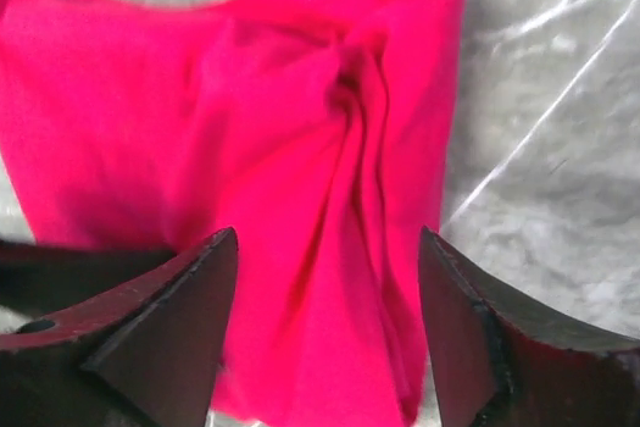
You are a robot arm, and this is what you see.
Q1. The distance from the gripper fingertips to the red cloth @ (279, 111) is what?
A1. ~6.6 centimeters

